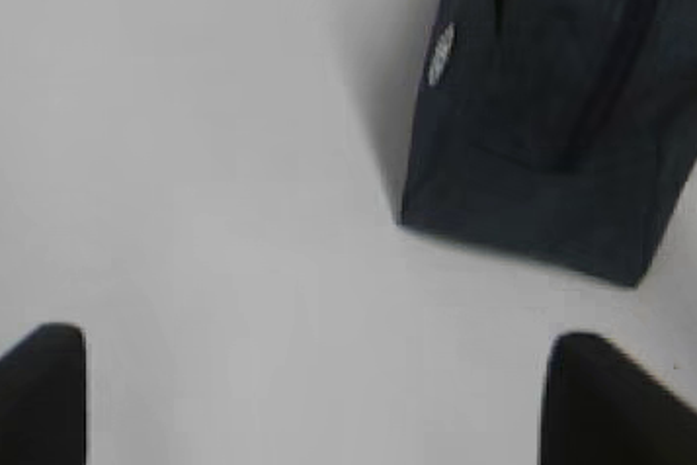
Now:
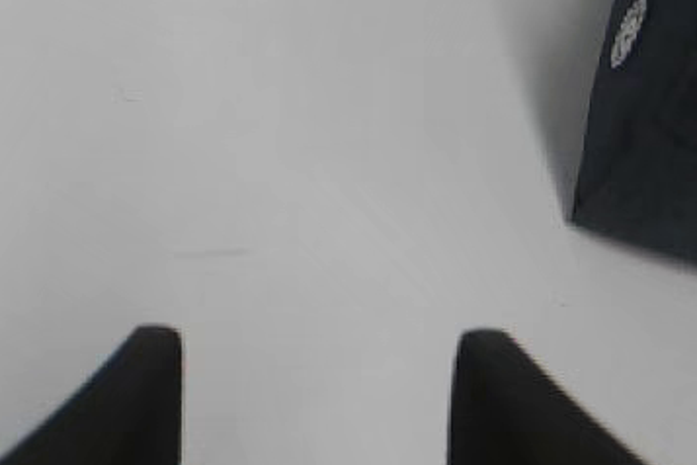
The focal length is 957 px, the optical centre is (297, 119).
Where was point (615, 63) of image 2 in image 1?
[432, 82]
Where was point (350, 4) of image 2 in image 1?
[199, 36]
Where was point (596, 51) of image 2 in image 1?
[418, 72]
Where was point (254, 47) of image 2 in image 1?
[110, 78]
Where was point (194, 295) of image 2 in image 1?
[62, 311]
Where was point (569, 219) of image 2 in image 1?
[398, 220]
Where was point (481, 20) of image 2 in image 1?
[318, 47]
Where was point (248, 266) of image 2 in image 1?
[113, 281]
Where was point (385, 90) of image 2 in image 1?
[234, 114]
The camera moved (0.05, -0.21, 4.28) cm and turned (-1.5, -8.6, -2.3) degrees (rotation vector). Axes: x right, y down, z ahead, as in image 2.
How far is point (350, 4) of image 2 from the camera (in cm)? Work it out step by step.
Same point in image 1: (199, 36)
Lens distortion: small
Corrected for the turn = (199, 36) rotated by (1.5, 8.6, 2.3) degrees = (347, 10)
Disparity in y = 10 − 4 = 6 px, too small to triangulate
Depth ≈ 51.4 cm
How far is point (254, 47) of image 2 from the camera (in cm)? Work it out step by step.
Same point in image 1: (110, 78)
Lens distortion: small
Corrected for the turn = (110, 78) rotated by (1.5, 8.6, 2.3) degrees = (258, 49)
Disparity in x = 258 − 254 = 4 px, too small to triangulate
Depth ≈ 49.2 cm
